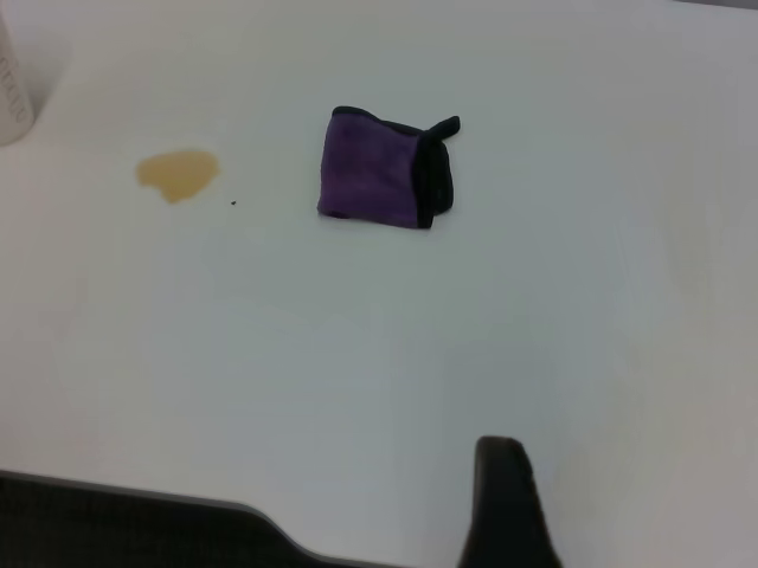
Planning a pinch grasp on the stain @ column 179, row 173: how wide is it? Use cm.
Around 6.7 centimeters.
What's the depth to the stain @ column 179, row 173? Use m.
Around 0.615 meters.
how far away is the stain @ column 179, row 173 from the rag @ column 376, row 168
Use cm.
Around 16.7 centimeters.
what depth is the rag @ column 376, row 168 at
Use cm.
Around 60.7 centimeters.
